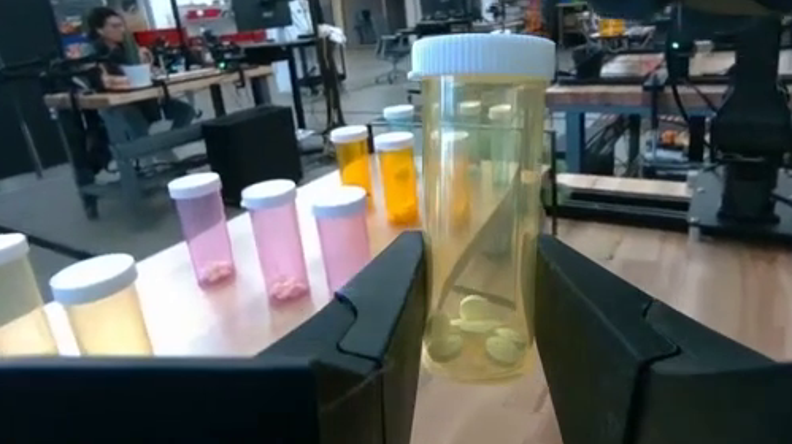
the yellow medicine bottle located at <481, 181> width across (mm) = 23
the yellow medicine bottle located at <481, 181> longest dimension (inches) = 2.5
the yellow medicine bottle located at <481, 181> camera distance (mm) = 94
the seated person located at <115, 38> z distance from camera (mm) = 3314
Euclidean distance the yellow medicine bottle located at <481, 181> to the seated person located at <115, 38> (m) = 3.943
